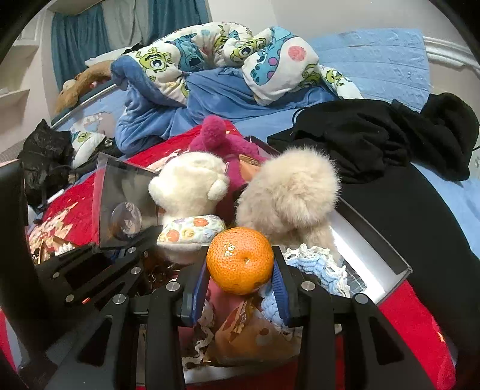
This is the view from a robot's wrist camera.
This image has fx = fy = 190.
In the wrist camera image, does the tangerine at 240,260 need to be moved right or left to be at the box at 375,243? right
hey, quick one: if someone slid the white plush at 192,180 over to the tangerine at 240,260, would it be getting closer to the camera or farther from it? closer
With an aperture of 2.7 inches, is the gripper too narrow for the tangerine at 240,260? Write 1 for yes and 0 for no. 0
To head to the white plush at 192,180, should the tangerine at 240,260 move down or up in the image? up
